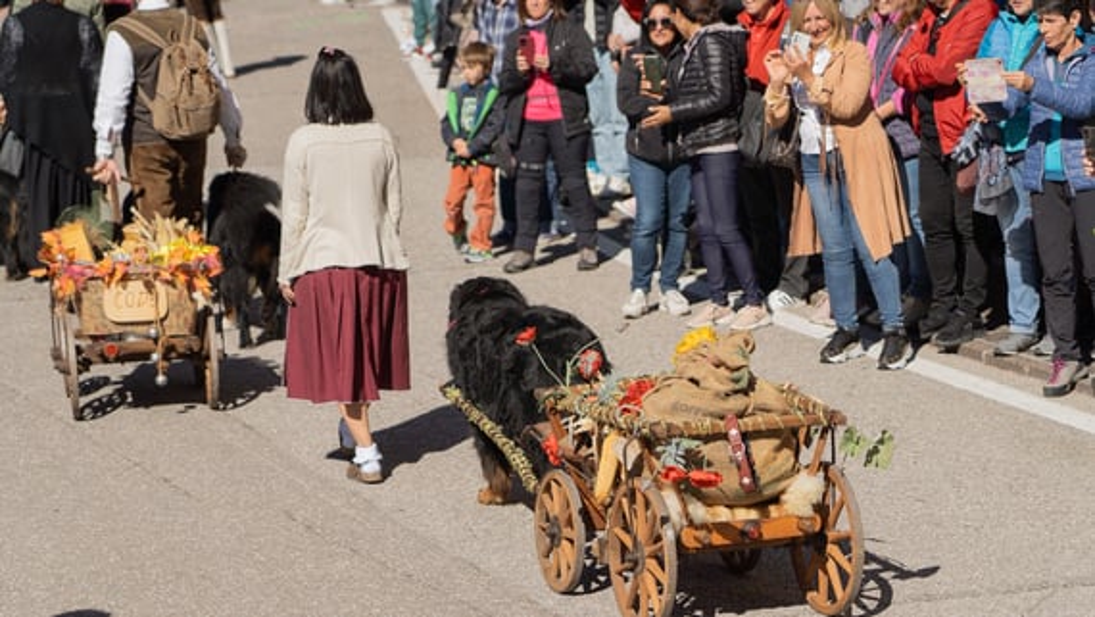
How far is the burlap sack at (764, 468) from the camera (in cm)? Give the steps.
Edge pixels: (685, 489), (794, 477)
Real size: about 39.1 cm
Apparent size = sqrt((794 - 685)^2 + (489 - 477)^2) = 110 px
Focal length: about 2100 px
Distance = focal length * real size / apparent size = 2100 * 39.1 / 110 = 746.5 cm
